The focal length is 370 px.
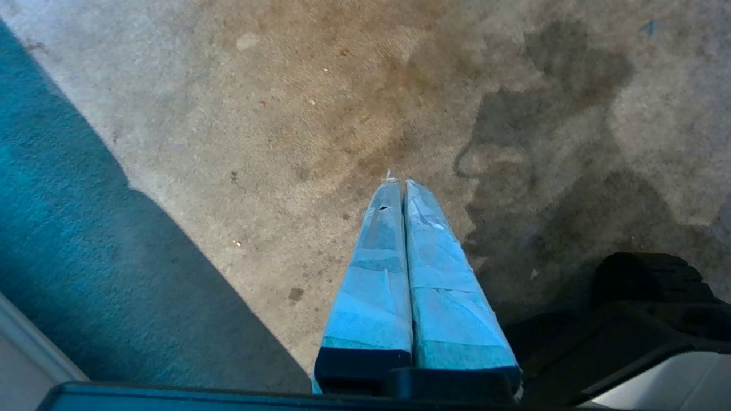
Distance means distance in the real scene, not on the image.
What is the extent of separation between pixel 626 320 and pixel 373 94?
1.152ft

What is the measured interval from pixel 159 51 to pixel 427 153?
35.8 cm

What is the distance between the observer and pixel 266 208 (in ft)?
1.63

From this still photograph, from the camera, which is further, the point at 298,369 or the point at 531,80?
the point at 298,369

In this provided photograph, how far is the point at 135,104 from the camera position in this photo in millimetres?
472

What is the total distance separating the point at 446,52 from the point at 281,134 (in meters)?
0.23

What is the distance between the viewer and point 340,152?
1.567 feet

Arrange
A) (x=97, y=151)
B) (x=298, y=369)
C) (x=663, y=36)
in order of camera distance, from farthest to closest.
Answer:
(x=298, y=369) > (x=97, y=151) > (x=663, y=36)

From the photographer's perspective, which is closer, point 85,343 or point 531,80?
point 531,80

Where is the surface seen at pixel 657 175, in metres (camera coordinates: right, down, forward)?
(0.376, -0.047, 0.473)

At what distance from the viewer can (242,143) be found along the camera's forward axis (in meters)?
0.48

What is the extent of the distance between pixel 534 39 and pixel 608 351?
0.35 m

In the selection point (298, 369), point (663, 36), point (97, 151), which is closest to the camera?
point (663, 36)

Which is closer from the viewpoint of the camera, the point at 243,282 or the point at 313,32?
the point at 313,32

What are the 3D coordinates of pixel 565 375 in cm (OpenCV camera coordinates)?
(17.1, 14.1, 31.5)

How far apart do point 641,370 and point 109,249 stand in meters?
0.62

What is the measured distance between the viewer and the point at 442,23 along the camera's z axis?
439 mm

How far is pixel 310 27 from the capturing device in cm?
44.4

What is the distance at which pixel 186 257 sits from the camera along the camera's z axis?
51.8 centimetres

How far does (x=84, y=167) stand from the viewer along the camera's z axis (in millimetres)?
495

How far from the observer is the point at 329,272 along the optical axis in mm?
517

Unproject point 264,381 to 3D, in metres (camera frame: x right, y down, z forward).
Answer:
(-0.152, 0.257, 0.558)

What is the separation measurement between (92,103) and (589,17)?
2.048 ft
